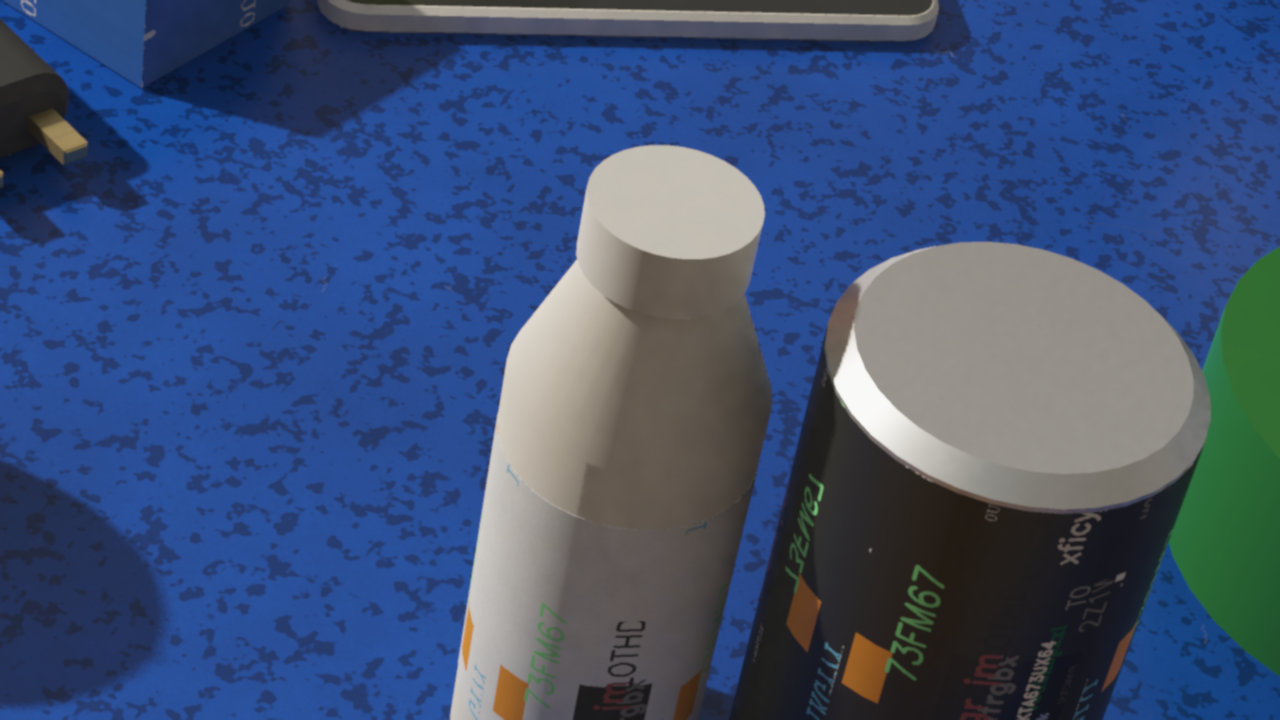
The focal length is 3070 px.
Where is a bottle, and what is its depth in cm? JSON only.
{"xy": [623, 456], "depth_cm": 51.9}
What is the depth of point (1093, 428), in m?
0.502
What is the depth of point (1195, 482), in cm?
65.0
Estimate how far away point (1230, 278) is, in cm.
73.8
